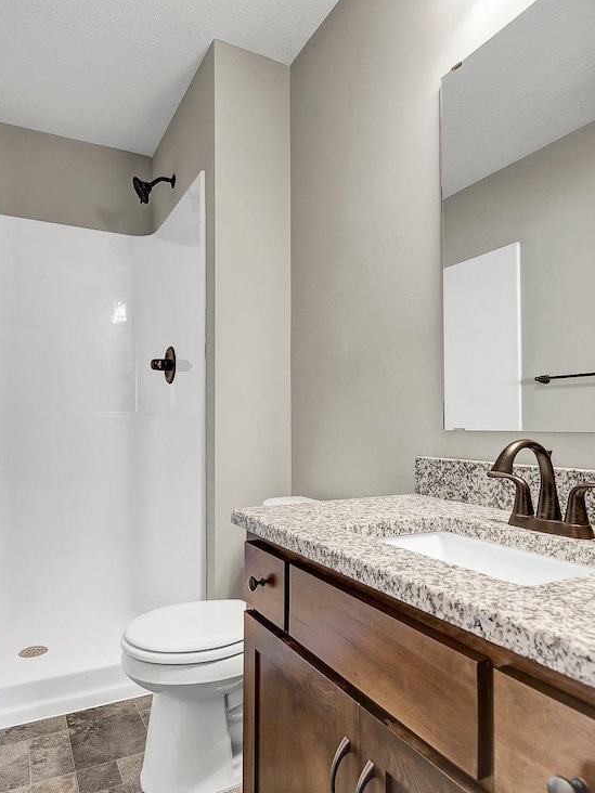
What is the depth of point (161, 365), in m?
2.40
